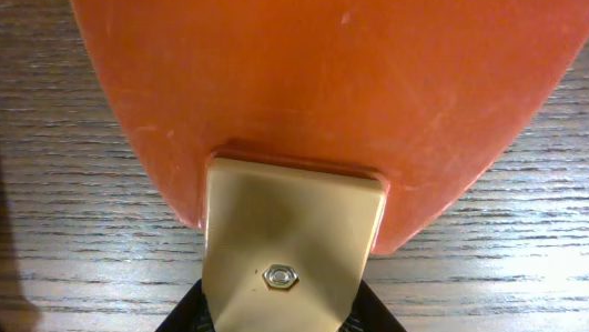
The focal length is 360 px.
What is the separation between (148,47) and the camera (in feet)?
0.21

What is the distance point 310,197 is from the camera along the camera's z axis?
6.8cm

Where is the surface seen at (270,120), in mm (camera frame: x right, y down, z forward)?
(-5, -8, 67)

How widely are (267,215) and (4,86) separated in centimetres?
6.6

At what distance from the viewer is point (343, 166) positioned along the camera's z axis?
0.07m

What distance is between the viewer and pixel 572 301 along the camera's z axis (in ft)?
0.31

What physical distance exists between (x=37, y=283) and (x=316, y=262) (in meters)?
0.09

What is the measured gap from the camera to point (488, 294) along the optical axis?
0.314ft

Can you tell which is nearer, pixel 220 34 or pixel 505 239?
pixel 220 34

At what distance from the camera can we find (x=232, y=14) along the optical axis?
2.37 inches

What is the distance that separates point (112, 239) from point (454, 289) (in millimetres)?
91

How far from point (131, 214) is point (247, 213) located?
0.04 m

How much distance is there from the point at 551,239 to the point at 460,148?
0.134ft

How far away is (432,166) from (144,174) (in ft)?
0.21

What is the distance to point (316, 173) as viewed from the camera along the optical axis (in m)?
0.07

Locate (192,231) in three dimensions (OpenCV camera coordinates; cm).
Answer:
(-2.6, 1.7, 9.1)

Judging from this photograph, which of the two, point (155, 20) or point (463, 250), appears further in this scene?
point (463, 250)

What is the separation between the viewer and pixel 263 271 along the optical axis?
0.07m

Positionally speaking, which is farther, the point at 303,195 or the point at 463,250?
the point at 463,250

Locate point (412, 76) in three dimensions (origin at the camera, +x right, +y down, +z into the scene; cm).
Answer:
(2.0, -1.6, 6.3)

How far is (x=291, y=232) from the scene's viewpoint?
71 mm
